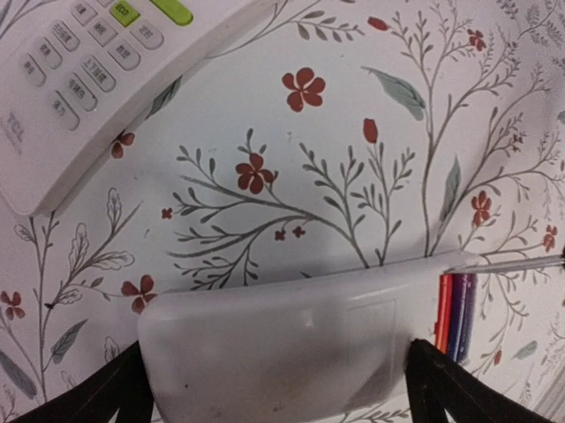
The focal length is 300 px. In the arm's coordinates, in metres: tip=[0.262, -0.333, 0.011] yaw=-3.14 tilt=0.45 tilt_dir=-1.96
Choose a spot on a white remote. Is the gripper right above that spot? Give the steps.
White remote: pixel (86, 70)
Where the gripper would land: (281, 360)
Gap right in the picture ≈ -0.062 m
Gap up in the picture ≈ 0.095 m
Picture right, in the arm's axes = (cos(yaw), sin(yaw)) = (cos(-3.14), sin(-3.14)) = (-1.000, -0.002)
Picture up, in the arm's axes = (-sin(yaw), cos(yaw)) = (0.002, -1.000)
Move = gap right · picture right + gap up · picture up = -0.062 · (-1.000, -0.002) + 0.095 · (0.002, -1.000) = (0.062, -0.095) m
Target = tip + move = (0.262, -0.333) + (0.062, -0.095) = (0.324, -0.428) m
Length of the move = √(0.062² + (-0.095)²) = 0.113 m
Lined up (within 0.02 m)? 0.113 ≥ 0.02, so no
